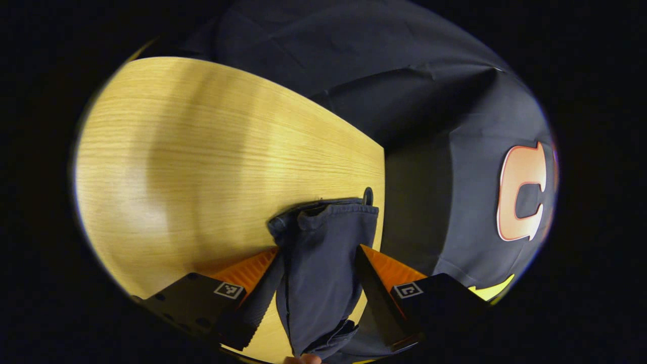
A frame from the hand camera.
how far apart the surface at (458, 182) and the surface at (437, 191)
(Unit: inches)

Straight-line distance, the surface at (458, 182) to the surface at (437, 191): 2.4 inches.

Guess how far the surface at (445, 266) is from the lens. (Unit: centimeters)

The estimated depth of the surface at (445, 266) from the camera is 27.4 centimeters.

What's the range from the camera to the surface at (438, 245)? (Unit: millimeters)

The surface at (438, 245) has a depth from the camera of 299 millimeters.

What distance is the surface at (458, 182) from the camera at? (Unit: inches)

The range from the camera to the surface at (458, 182) is 11.2 inches.

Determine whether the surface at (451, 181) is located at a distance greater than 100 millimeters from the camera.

Yes.

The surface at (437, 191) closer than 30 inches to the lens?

Yes.

